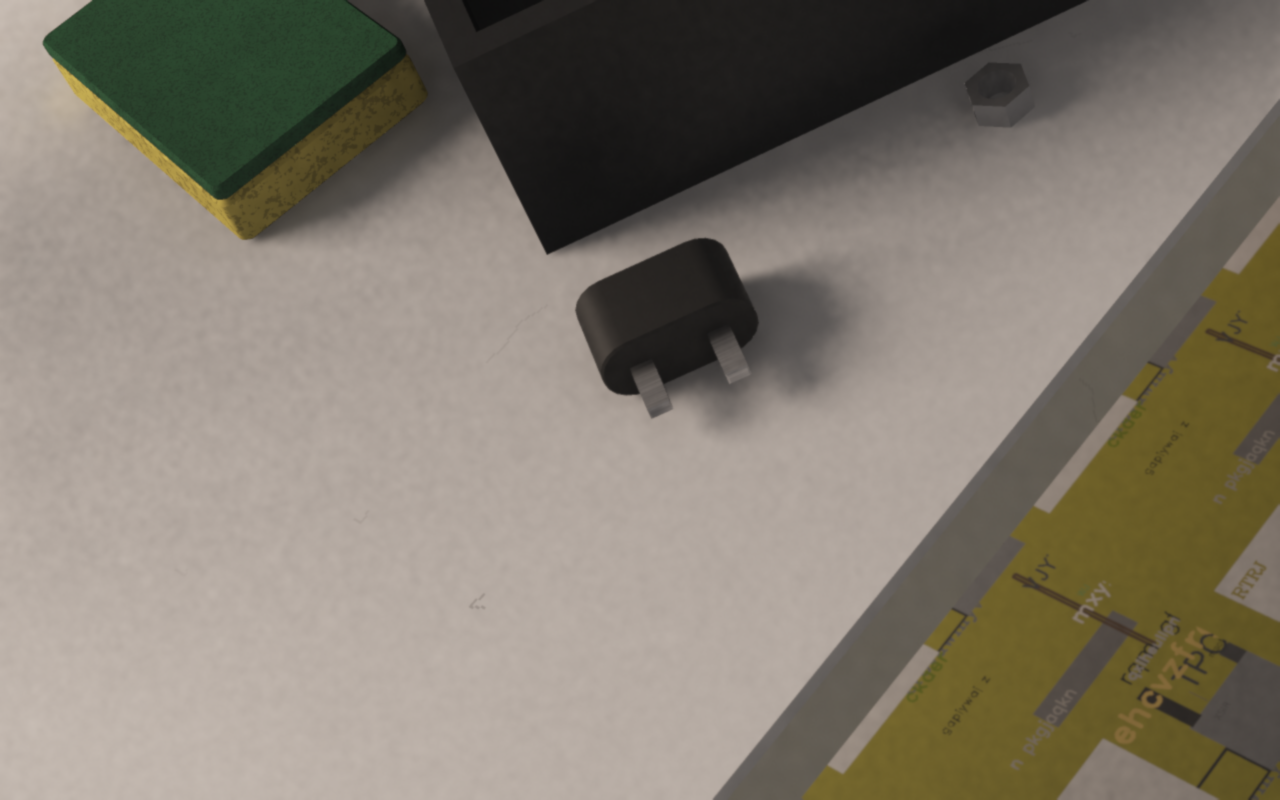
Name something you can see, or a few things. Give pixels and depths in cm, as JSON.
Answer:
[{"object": "sponge", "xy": [239, 92], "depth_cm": 79.4}]

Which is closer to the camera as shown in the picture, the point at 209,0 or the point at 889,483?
the point at 889,483

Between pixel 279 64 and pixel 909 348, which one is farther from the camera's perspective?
pixel 279 64

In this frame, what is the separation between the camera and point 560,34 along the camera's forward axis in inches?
27.43

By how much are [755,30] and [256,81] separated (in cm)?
16.5

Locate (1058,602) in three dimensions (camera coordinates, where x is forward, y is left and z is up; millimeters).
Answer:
(1762, -276, -134)

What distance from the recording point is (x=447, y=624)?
26.66 inches

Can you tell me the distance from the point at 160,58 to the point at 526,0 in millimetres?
113

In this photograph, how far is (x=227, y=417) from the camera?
74.7 cm

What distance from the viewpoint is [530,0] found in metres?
0.81

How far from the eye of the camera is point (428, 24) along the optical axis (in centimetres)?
82.7

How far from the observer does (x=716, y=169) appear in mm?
746

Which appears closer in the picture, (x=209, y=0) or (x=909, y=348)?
(x=909, y=348)

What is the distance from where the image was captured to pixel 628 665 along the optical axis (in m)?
0.65

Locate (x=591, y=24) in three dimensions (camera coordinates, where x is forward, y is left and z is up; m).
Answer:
(0.698, 0.013, 0.098)

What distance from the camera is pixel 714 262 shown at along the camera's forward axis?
0.70 metres

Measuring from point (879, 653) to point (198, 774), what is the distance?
174 mm

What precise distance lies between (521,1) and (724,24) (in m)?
0.12
